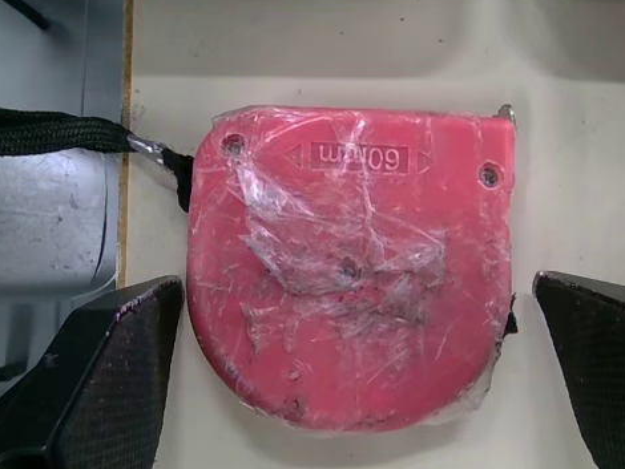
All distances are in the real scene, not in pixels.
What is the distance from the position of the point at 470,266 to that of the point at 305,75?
5.2cm

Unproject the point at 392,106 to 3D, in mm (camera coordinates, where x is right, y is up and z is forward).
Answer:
(17, 26, 109)

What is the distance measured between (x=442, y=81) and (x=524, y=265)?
42 millimetres

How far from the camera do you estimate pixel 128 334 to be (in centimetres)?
7.6

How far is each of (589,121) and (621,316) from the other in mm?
53

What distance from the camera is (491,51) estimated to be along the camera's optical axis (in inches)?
4.33

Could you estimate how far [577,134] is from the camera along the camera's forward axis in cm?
10.9

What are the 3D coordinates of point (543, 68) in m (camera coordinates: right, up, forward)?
(0.049, 0.035, 0.110)

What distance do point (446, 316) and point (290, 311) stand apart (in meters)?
0.026

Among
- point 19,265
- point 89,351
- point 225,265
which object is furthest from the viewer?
point 19,265

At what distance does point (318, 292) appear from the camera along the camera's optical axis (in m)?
0.086

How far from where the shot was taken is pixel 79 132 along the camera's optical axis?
0.102 m

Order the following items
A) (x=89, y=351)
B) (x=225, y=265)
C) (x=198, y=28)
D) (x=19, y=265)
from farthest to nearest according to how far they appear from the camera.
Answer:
(x=19, y=265)
(x=198, y=28)
(x=225, y=265)
(x=89, y=351)

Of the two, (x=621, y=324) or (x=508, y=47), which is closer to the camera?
(x=621, y=324)

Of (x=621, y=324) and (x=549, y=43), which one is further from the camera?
(x=549, y=43)

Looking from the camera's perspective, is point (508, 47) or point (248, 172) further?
point (508, 47)

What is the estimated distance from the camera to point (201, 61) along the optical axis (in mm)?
107

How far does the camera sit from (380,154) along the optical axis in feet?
0.299

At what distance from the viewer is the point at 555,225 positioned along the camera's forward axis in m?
0.107

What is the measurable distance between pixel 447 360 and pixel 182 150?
0.065m

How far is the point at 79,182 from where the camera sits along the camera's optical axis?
0.711 feet

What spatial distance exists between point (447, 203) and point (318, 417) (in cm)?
4.2

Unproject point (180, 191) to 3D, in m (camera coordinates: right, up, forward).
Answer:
(-0.027, 0.008, 0.105)
